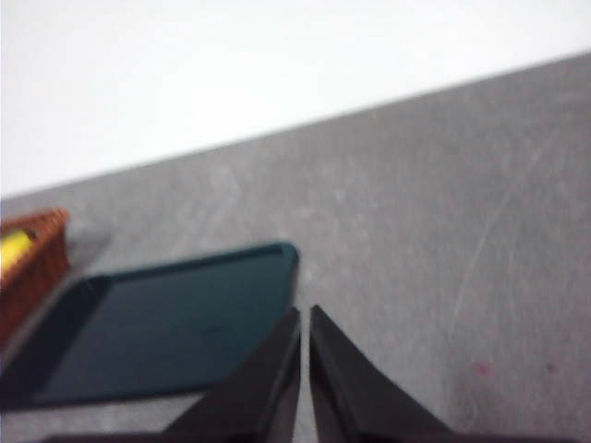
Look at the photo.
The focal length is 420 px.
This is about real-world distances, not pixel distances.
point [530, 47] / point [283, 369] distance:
70 cm.
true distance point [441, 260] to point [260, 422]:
30 cm.
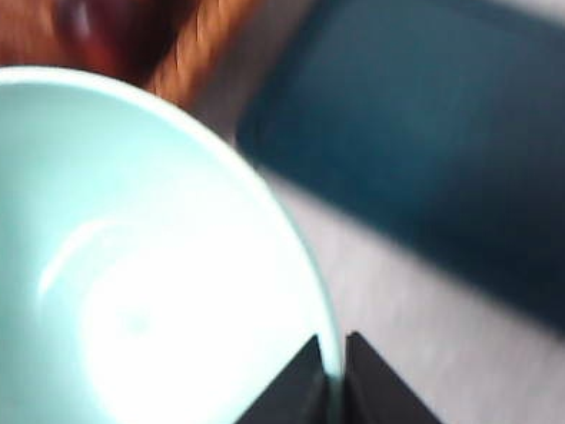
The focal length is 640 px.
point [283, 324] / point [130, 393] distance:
5 cm.
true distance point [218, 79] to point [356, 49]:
9 cm.
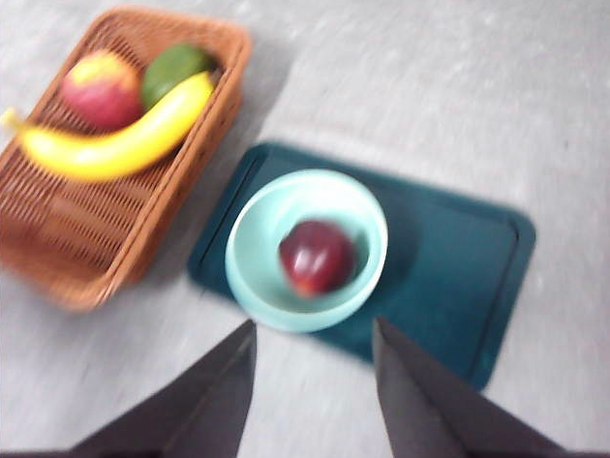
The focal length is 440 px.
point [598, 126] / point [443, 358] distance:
23 cm.
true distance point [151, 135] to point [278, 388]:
25 cm.
